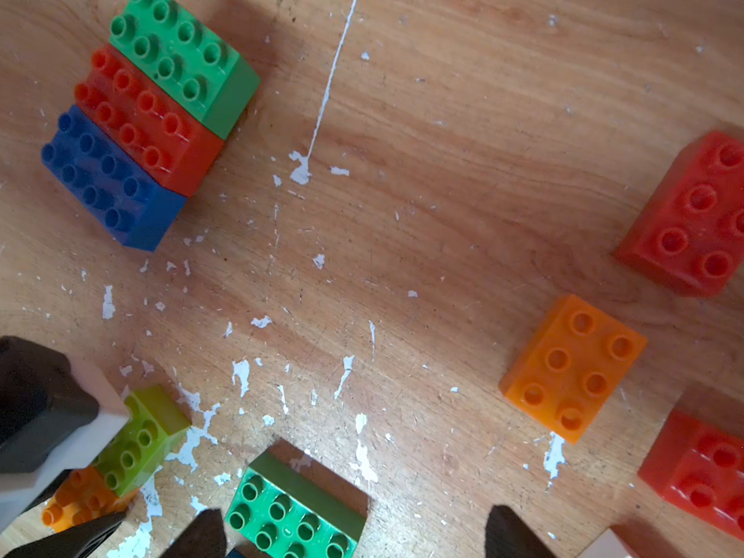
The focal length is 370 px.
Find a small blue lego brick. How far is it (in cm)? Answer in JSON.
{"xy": [133, 205], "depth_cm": 17.0}
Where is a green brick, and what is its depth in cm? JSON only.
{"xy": [191, 62], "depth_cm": 16.3}
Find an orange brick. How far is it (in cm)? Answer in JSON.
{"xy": [573, 364], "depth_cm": 14.7}
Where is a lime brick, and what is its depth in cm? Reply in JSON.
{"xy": [140, 446], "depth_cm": 19.5}
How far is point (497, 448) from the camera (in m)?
0.173
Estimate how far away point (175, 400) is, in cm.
21.5
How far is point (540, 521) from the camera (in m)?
0.169
